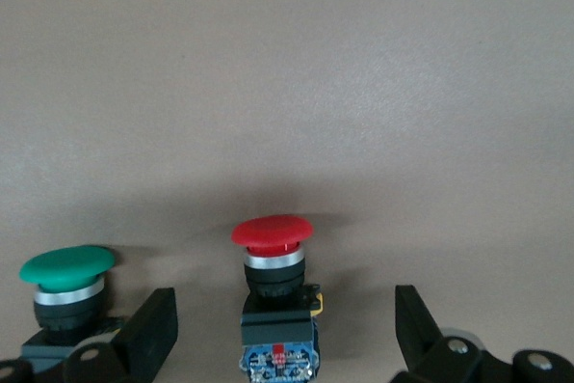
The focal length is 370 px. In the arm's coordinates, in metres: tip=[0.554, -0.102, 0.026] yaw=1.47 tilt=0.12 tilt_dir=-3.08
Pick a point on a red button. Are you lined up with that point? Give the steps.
Red button: pixel (273, 235)
Going straight down, the gripper lands at: (287, 283)
Gap right in the picture ≈ -0.006 m
Gap up in the picture ≈ 0.023 m
Picture right, in the arm's axes = (cos(yaw), sin(yaw)) = (cos(1.47), sin(1.47)) = (0.101, 0.995)
Picture up, in the arm's axes = (-sin(yaw), cos(yaw)) = (-0.995, 0.101)
Move = gap right * picture right + gap up * picture up = -0.006 * (0.101, 0.995) + 0.023 * (-0.995, 0.101) = (-0.023, -0.004) m
Target = tip + move = (0.554, -0.102) + (-0.023, -0.004) = (0.531, -0.106) m
Length of the move = sqrt((-0.023)^2 + (-0.004)^2) = 0.023 m
Lined up (within 0.02 m)? 0.023 >= 0.02, so no
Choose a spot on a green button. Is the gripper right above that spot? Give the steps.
Green button: pixel (67, 269)
Going straight down, the gripper lands at: (287, 283)
Gap right in the picture ≈ -0.103 m
Gap up in the picture ≈ 0.009 m
Picture right, in the arm's axes = (cos(yaw), sin(yaw)) = (cos(1.47), sin(1.47)) = (0.101, 0.995)
Picture up, in the arm's axes = (-sin(yaw), cos(yaw)) = (-0.995, 0.101)
Move = gap right * picture right + gap up * picture up = -0.103 * (0.101, 0.995) + 0.009 * (-0.995, 0.101) = (-0.019, -0.102) m
Target = tip + move = (0.554, -0.102) + (-0.019, -0.102) = (0.535, -0.204) m
Length of the move = sqrt((-0.019)^2 + (-0.102)^2) = 0.104 m
Lined up (within 0.02 m)? 0.104 >= 0.02, so no
